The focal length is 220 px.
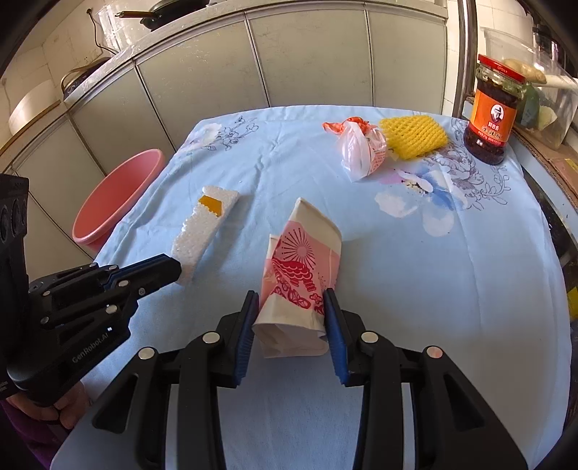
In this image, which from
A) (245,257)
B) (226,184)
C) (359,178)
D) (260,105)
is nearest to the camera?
(245,257)

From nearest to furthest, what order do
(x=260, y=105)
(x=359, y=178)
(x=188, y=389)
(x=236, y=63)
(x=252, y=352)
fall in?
(x=188, y=389) < (x=252, y=352) < (x=359, y=178) < (x=236, y=63) < (x=260, y=105)

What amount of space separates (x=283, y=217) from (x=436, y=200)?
144 millimetres

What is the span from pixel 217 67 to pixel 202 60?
5.9cm

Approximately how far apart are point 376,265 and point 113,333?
17.2 cm

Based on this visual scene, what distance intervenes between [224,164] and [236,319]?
0.712ft

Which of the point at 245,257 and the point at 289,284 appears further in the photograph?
the point at 245,257

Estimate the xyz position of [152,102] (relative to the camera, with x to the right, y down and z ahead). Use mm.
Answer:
(-487, -482, 570)

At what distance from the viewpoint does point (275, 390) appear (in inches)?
4.32

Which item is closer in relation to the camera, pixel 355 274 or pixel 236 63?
pixel 355 274

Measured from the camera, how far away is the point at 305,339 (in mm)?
104

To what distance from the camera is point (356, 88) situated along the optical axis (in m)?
0.65

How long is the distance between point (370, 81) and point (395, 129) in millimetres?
640

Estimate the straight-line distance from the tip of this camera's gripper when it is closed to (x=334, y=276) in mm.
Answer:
30

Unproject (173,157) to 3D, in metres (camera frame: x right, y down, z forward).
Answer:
(-0.182, -0.127, 0.299)

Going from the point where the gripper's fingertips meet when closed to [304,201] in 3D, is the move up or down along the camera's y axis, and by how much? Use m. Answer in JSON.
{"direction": "up", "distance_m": 0.060}

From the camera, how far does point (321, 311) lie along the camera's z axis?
0.11 meters

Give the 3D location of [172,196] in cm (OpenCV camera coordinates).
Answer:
(-14.3, -5.1, 24.2)

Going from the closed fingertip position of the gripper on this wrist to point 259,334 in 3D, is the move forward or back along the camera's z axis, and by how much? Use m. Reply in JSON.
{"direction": "back", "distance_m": 0.025}

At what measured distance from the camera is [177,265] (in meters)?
0.15

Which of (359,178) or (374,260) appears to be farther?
(359,178)

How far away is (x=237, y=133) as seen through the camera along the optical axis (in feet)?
0.97

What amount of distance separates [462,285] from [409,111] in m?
0.25

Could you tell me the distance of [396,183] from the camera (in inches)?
7.59

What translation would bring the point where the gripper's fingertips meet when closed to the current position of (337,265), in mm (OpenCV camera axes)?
(29, -19, 10)

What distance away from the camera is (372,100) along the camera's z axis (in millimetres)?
696

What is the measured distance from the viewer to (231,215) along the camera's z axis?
203 millimetres
